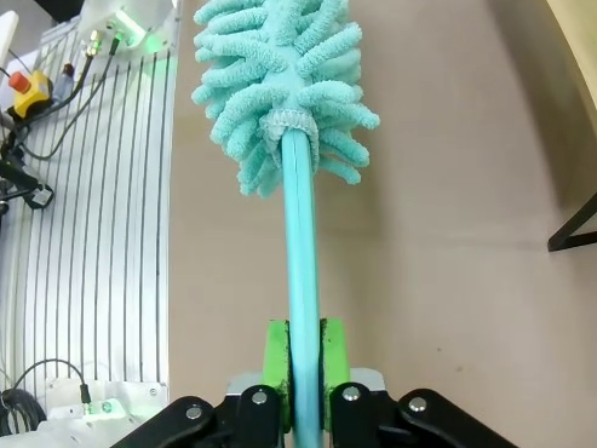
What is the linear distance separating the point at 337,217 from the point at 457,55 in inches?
9.15

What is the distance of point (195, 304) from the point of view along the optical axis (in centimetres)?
44.7

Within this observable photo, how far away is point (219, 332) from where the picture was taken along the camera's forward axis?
43.1 cm

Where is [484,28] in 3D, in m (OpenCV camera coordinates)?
(0.222, -0.229, 0.448)

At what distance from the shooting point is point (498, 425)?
1.112 ft

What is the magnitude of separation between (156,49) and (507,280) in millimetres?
704

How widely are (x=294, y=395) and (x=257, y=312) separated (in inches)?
11.87

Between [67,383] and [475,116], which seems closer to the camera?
[475,116]

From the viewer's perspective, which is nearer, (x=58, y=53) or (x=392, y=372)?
(x=392, y=372)

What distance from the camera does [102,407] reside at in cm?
55.6

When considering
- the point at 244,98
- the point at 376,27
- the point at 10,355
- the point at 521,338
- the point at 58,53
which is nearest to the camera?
the point at 244,98

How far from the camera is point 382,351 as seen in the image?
387 millimetres

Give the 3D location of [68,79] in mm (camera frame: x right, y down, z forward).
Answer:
(-481, -304, 795)

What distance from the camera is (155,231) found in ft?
2.135

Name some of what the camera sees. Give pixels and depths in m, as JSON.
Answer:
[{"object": "handle", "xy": [299, 281], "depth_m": 0.137}]

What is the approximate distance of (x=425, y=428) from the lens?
9.2 centimetres

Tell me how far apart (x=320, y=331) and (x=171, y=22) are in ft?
2.619

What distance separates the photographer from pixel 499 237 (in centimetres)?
38.6
